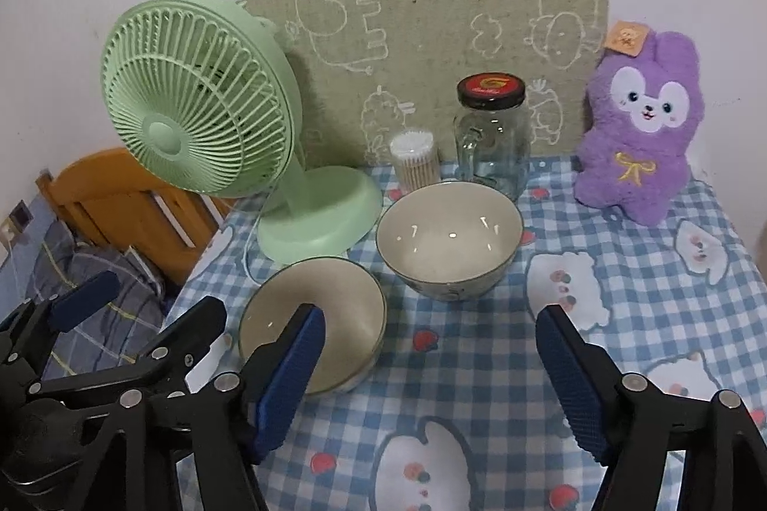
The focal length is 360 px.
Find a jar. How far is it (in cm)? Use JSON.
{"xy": [491, 123], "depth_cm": 34.5}
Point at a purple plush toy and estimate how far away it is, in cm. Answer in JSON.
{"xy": [646, 100], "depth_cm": 30.4}
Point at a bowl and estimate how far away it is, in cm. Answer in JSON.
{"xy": [450, 238], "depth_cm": 34.8}
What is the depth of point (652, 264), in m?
0.319
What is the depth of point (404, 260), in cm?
32.2
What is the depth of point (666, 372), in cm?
23.6
